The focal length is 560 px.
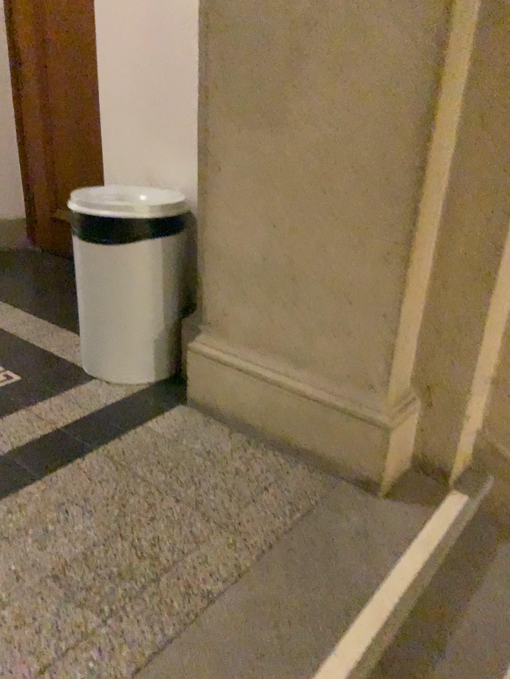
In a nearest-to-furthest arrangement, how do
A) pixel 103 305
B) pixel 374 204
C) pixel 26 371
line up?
pixel 374 204 → pixel 103 305 → pixel 26 371

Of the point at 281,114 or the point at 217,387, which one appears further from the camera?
the point at 217,387

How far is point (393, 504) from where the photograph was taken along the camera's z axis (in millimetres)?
1709

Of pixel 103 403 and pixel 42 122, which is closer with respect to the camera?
pixel 103 403

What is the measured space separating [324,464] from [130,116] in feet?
5.47

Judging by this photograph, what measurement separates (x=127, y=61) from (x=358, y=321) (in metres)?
1.54

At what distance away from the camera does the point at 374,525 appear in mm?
1617

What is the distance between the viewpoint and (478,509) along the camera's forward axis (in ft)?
6.13

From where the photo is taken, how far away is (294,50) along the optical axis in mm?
1507

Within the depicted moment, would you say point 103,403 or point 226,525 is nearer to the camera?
point 226,525

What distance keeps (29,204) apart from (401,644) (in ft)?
11.9

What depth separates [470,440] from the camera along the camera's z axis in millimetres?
1727

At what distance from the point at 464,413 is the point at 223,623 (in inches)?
35.7

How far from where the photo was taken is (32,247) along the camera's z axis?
13.3 ft

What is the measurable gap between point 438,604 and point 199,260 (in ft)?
4.48

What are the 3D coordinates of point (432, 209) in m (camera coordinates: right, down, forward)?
(0.46, -0.32, 1.46)

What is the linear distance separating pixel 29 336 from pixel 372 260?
1844mm

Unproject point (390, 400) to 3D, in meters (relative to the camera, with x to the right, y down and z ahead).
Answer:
(0.40, 0.20, 1.64)

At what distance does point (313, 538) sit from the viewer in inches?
61.1

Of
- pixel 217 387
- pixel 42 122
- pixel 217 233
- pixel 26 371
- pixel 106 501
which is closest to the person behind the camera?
pixel 106 501

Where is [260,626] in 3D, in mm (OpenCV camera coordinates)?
(15, 673, 1287)

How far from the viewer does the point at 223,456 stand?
189 cm

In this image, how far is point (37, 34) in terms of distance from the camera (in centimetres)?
346
